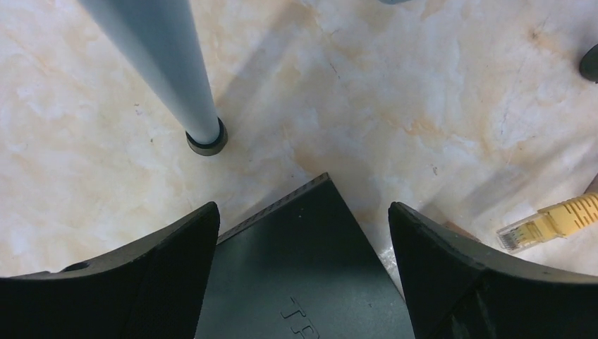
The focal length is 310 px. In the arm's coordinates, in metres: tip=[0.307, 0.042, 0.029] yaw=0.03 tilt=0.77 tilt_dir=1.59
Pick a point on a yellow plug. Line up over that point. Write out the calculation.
Yellow plug: pixel (563, 218)
Where the gripper would land: (303, 209)
Gap right in the picture ≈ 0.115 m
Gap up in the picture ≈ 0.000 m
Picture right, in the arm's axes = (cos(yaw), sin(yaw)) = (cos(0.03), sin(0.03)) = (1.000, 0.030)
Picture up, in the arm's axes = (-sin(yaw), cos(yaw)) = (-0.030, 1.000)
Move = gap right · picture right + gap up · picture up = 0.115 · (1.000, 0.030) + 0.000 · (-0.030, 1.000) = (0.115, 0.003) m
Goal = tip + move = (0.307, 0.042) + (0.115, 0.003) = (0.422, 0.045) m
Length of the move = √(0.115² + 0.003²) = 0.115 m
Lined up before moving (within 0.02 m)? 0.115 ≥ 0.02, so no
